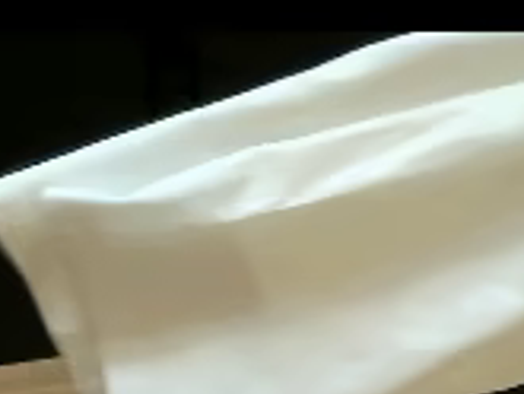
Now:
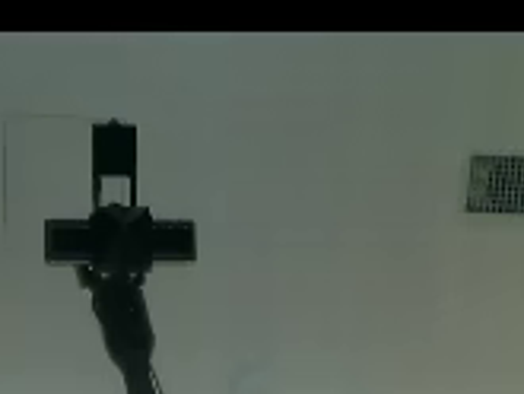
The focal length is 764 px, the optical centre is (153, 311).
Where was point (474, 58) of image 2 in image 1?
out of view
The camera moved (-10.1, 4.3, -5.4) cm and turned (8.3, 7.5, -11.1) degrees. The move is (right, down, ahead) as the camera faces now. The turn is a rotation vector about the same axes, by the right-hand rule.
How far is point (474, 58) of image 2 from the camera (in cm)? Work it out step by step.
Match in image 1: out of view, so can't triangulate
Estimated depth ≈ 41.6 cm
